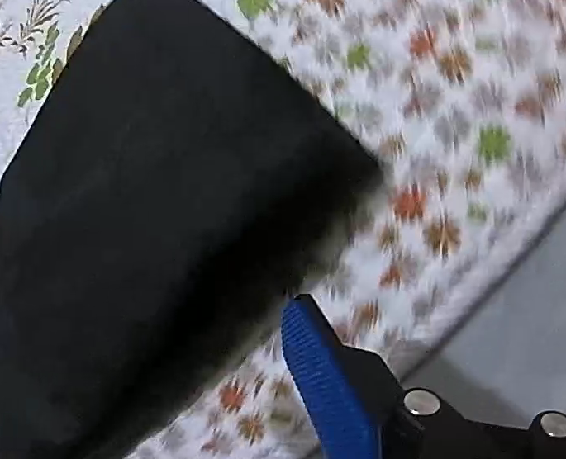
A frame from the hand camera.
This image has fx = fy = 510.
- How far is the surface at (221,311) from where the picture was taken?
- Roughly 21 centimetres from the viewpoint.
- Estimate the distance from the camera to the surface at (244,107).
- The depth is 20 centimetres.
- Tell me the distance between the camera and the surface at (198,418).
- Roughly 21 centimetres.
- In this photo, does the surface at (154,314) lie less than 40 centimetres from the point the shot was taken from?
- Yes
